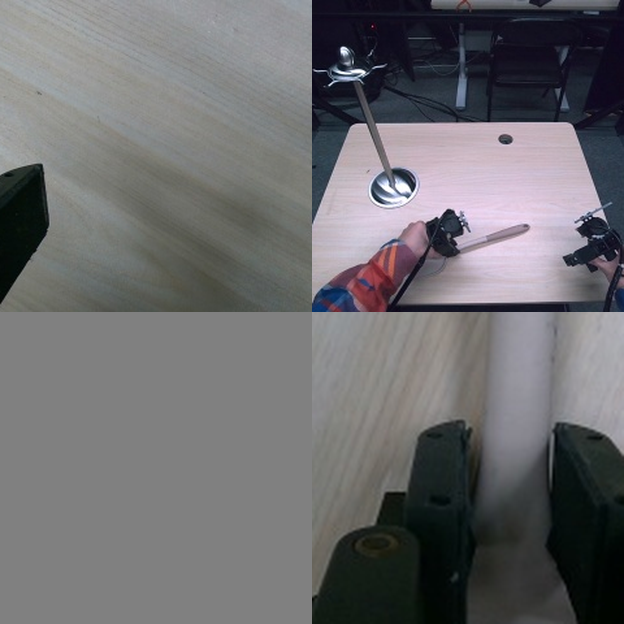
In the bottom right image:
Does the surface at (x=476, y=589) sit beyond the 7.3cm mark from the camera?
Yes

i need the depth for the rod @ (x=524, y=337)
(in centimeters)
The depth is 9.2cm.

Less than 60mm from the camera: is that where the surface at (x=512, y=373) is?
No

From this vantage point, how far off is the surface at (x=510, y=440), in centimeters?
It's about 9.5cm away.

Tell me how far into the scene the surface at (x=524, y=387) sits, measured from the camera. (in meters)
0.093m or so.

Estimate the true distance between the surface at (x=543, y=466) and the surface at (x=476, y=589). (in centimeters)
Roughly 2.7cm.

